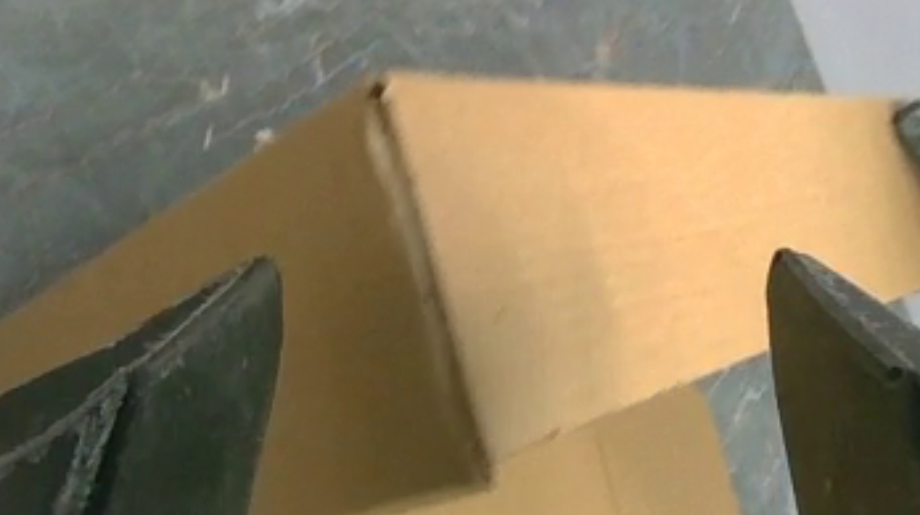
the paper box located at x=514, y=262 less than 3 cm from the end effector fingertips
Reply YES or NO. YES
